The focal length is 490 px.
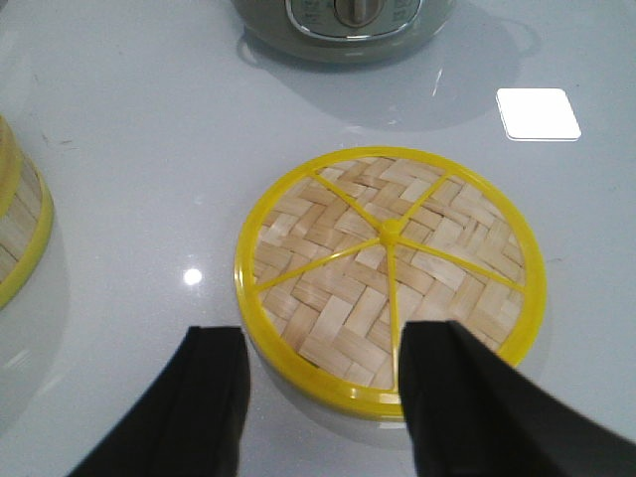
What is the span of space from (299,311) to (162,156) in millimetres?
211

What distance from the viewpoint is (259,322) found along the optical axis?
31.7cm

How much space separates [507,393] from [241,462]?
24.6 cm

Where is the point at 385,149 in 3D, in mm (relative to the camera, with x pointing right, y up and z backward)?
(59, 65, -412)

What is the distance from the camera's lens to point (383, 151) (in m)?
0.41

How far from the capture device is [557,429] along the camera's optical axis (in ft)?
0.24

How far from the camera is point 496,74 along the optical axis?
1.645ft

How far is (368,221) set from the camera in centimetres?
34.2

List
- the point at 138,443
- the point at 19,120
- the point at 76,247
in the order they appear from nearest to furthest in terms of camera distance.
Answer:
the point at 138,443 < the point at 76,247 < the point at 19,120

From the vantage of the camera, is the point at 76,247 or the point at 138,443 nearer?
the point at 138,443

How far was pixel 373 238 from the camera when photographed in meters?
0.33

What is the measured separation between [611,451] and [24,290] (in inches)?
15.12

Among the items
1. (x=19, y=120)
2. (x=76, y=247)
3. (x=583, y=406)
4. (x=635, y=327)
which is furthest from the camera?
(x=19, y=120)

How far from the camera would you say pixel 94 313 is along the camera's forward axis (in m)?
0.35

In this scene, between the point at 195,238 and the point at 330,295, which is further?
the point at 195,238

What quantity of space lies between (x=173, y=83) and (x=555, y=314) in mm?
402

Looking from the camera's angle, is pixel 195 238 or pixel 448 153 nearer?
pixel 195 238

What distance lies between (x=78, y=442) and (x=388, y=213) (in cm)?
24.5

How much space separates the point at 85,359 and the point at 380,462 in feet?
0.66

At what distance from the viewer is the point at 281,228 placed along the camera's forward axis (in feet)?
1.17

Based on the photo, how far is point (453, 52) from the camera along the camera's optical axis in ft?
1.72

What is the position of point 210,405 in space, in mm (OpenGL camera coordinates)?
(-18, -31, -85)

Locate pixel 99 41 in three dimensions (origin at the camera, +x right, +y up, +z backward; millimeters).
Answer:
(-235, 203, -540)
